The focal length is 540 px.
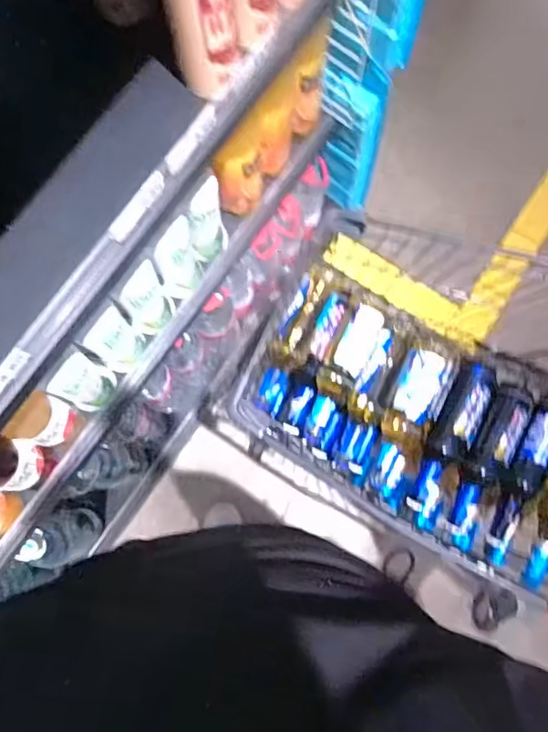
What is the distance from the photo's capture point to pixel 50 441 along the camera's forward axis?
852 mm

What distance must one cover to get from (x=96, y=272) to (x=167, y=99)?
0.241 m

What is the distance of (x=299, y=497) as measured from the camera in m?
1.492

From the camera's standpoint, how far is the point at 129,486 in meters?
1.271

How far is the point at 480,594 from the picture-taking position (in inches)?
55.15

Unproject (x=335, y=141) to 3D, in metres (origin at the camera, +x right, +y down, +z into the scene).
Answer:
(0.133, -0.489, 1.178)

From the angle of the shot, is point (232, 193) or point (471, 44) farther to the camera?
point (471, 44)

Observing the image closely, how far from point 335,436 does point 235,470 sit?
24.56 inches

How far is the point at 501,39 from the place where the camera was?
6.802 feet

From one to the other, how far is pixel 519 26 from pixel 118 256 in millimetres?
2091

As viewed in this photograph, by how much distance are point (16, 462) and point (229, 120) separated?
0.576 meters

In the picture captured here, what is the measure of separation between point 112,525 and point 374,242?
1.315 meters

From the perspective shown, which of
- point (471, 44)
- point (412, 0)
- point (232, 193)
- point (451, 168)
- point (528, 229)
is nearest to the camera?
point (412, 0)

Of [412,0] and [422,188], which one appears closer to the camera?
[412,0]

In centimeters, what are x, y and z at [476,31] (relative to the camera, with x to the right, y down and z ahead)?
(79.0, -130.3, 211.2)

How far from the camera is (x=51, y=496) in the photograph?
965 millimetres

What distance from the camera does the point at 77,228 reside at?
66.7cm

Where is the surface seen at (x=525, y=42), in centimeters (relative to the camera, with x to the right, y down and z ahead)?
(93.6, -120.2, 201.4)

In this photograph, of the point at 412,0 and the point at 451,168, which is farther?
the point at 451,168

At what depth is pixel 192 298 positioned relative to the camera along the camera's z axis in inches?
39.78

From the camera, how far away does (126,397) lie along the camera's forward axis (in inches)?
39.11

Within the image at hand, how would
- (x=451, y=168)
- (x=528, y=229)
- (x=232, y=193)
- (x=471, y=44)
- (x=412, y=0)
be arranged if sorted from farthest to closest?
(x=471, y=44)
(x=451, y=168)
(x=528, y=229)
(x=232, y=193)
(x=412, y=0)

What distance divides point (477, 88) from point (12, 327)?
2126 mm
